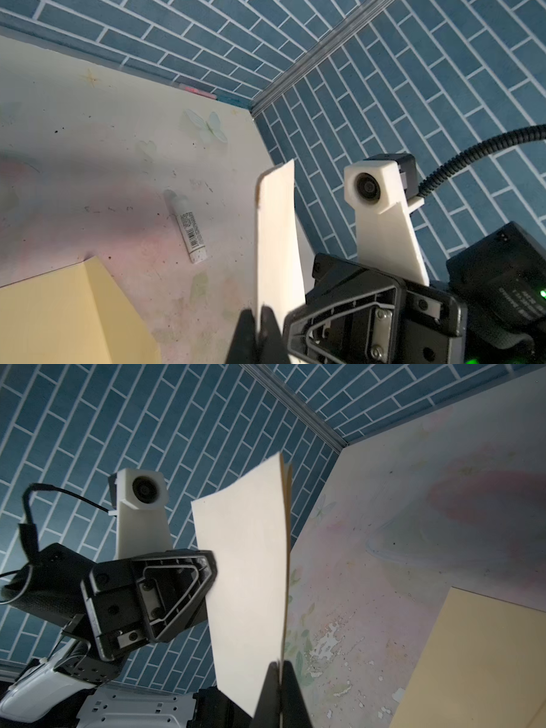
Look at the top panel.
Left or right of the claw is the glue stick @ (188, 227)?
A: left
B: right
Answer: A
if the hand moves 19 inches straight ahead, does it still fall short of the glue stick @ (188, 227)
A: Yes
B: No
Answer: B
